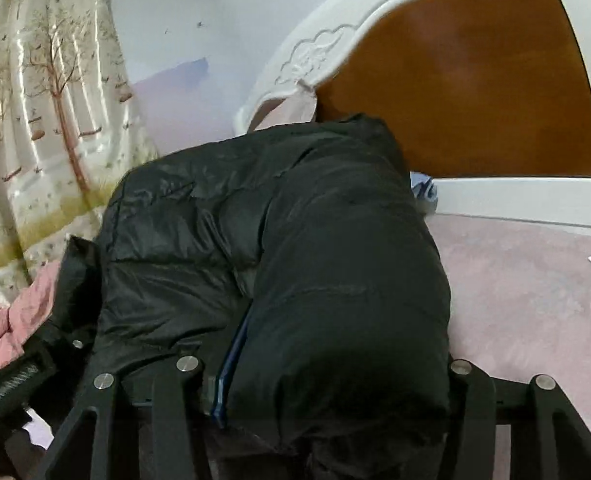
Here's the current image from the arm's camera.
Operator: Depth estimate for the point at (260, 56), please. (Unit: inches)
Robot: Around 38.1 inches.
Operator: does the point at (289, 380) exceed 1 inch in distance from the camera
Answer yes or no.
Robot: yes
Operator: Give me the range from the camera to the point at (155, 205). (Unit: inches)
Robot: Its depth is about 6.6 inches.
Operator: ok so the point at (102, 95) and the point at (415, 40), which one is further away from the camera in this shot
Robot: The point at (102, 95) is further.
